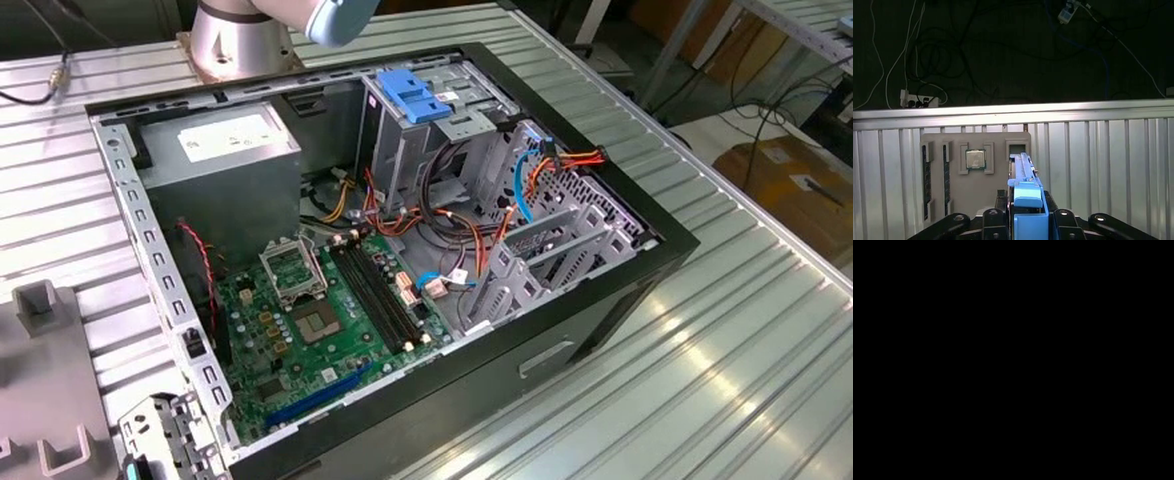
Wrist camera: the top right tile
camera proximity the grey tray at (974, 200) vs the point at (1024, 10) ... The grey tray at (974, 200).
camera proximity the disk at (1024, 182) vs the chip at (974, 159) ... The disk.
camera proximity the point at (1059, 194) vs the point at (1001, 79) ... The point at (1059, 194).
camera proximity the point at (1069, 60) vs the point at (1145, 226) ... The point at (1145, 226).
